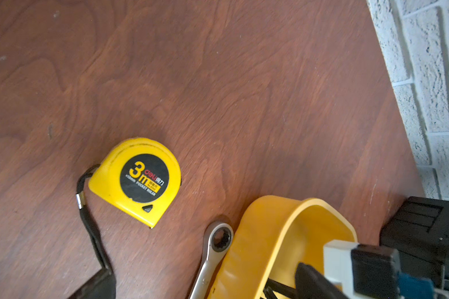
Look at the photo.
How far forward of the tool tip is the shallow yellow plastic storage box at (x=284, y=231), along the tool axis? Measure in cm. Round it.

Close to 6 cm.

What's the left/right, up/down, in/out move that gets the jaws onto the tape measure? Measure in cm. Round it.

5 cm to the left, 1 cm up and 6 cm forward from the fingertips.

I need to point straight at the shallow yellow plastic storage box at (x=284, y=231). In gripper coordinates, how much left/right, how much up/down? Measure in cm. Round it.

To center the shallow yellow plastic storage box at (x=284, y=231) on the tool axis, the gripper moves 7 cm to the right and 4 cm down.

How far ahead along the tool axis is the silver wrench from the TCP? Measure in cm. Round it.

About 9 cm.

